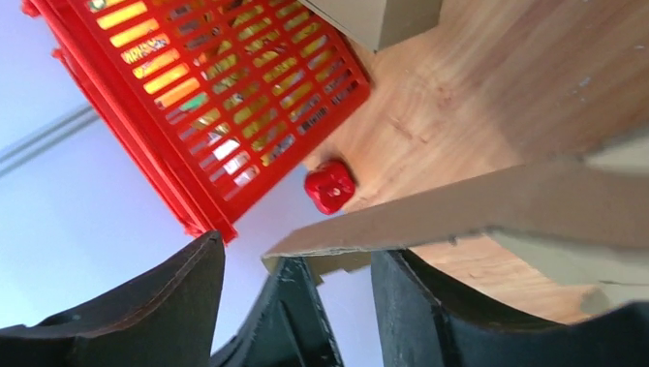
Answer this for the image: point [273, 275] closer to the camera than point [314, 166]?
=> yes
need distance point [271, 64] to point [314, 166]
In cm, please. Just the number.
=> 35.4
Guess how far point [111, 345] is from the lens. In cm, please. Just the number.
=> 6.0
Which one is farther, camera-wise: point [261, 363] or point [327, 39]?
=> point [327, 39]
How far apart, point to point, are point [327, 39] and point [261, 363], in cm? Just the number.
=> 32.4
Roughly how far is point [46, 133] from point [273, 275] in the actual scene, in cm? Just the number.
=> 70.4
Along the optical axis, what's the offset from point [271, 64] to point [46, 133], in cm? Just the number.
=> 34.1
